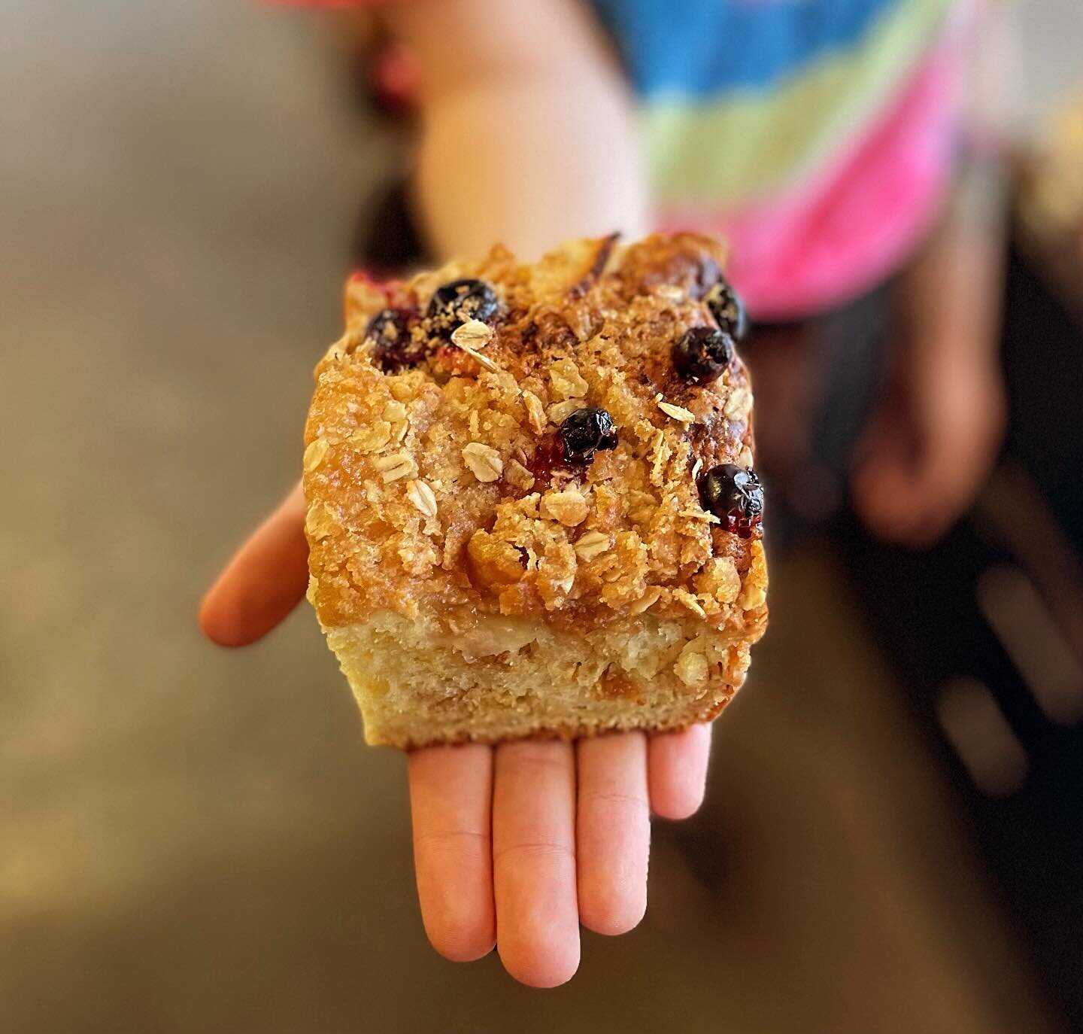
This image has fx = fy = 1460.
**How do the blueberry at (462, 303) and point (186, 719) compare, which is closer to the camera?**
the blueberry at (462, 303)

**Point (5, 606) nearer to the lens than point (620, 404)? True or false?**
false

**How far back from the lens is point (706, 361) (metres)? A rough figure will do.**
0.24 m

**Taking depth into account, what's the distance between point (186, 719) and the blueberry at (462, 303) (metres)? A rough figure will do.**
0.17 m

